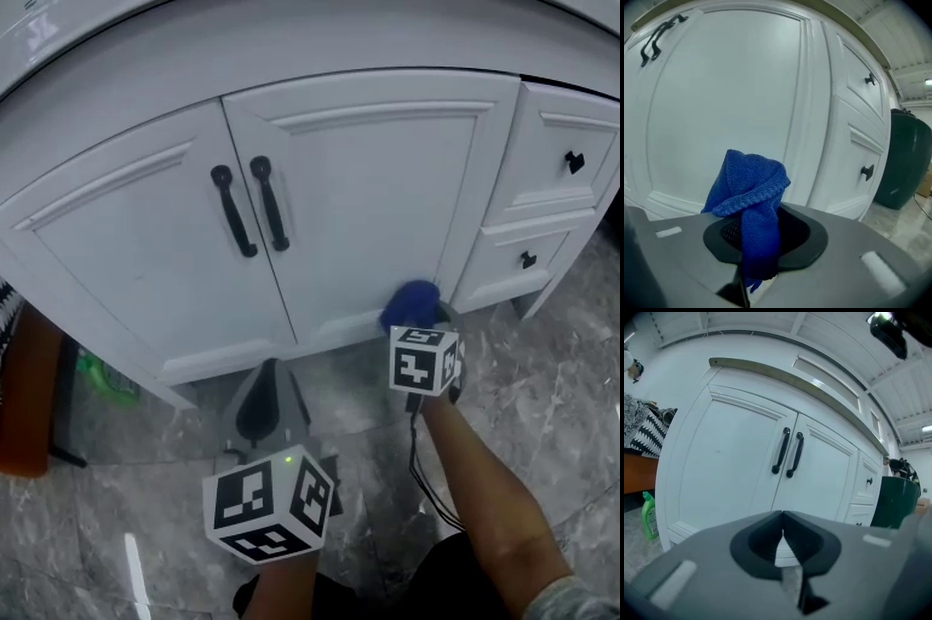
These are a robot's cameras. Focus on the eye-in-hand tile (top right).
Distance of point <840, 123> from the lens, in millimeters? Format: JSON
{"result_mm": 111}

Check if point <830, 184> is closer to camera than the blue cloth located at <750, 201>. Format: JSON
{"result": false}

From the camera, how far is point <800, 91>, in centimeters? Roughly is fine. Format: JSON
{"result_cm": 9}

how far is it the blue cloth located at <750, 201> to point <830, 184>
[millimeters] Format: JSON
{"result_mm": 114}

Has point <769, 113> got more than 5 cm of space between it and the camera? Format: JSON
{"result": true}

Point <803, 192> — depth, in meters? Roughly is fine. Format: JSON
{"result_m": 0.12}

